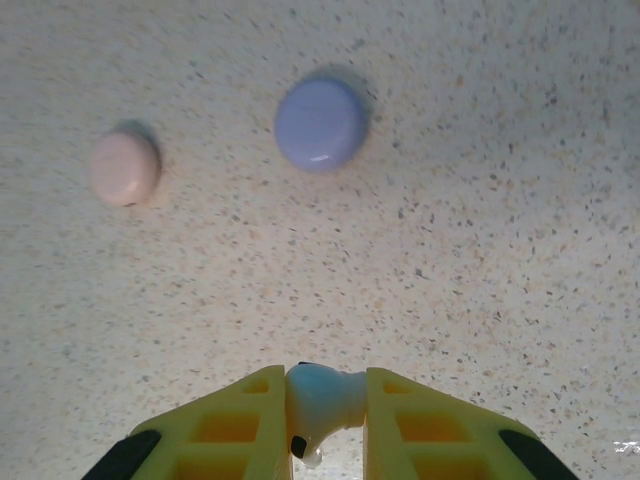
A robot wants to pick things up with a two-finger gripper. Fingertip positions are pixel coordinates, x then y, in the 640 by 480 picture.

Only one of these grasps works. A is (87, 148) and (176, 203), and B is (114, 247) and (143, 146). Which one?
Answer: A

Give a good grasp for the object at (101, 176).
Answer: [[120, 222], [144, 118]]

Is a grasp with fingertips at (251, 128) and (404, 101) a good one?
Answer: Yes

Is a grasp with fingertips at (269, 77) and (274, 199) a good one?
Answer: No

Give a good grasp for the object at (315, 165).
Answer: [[281, 179], [369, 77]]

